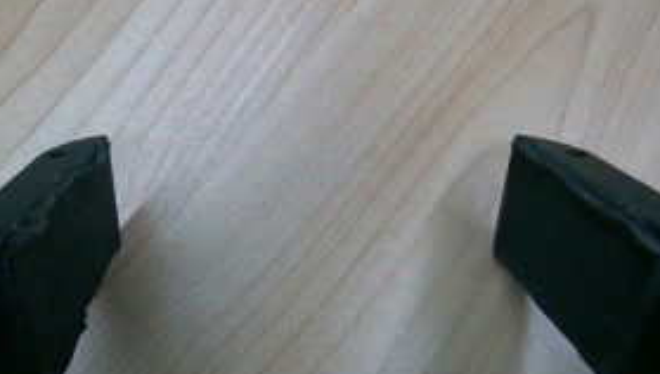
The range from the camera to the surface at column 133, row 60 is 5 in.
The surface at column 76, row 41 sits 5 in from the camera.
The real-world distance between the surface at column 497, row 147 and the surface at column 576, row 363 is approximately 2 in.
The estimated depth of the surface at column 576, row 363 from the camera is 4 in.
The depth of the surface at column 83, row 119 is 4 in.
